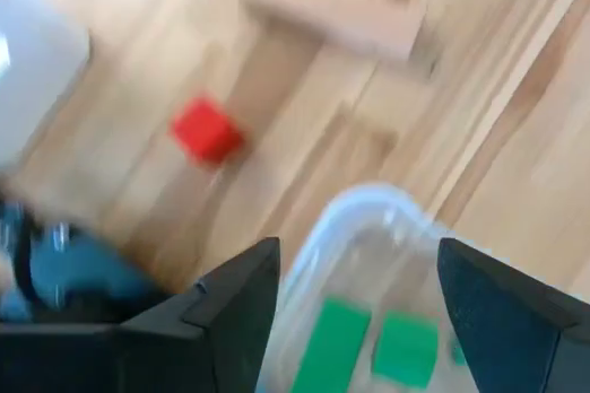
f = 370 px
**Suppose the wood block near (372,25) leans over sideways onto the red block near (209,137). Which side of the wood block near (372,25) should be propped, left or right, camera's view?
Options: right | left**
left

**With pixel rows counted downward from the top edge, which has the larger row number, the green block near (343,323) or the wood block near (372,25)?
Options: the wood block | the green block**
the green block

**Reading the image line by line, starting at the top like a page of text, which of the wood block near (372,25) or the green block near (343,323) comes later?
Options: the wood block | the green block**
the green block

